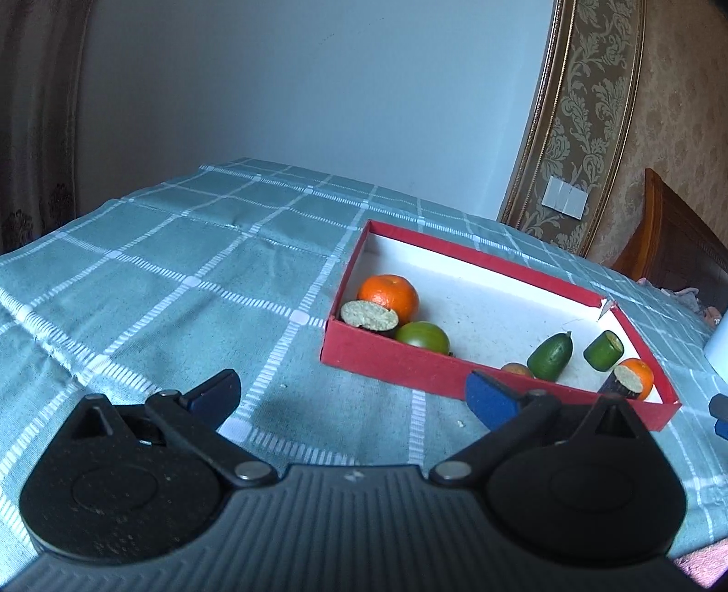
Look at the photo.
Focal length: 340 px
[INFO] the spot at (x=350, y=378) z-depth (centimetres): 19.9
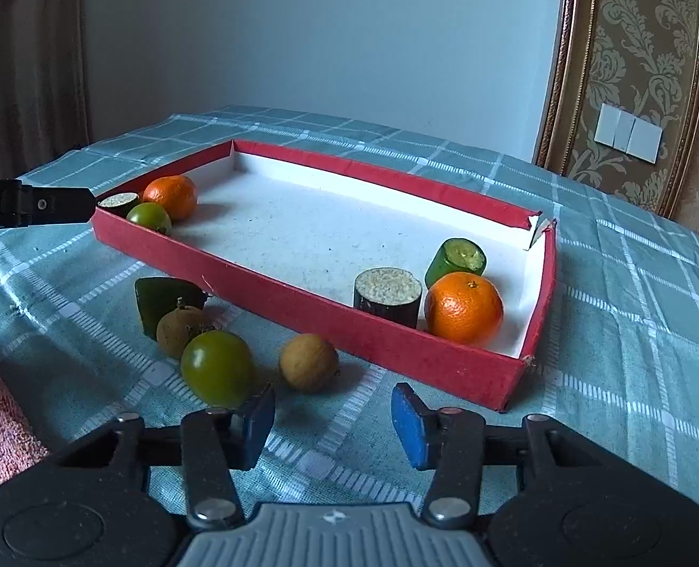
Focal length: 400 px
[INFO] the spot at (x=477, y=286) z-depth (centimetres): 20.2
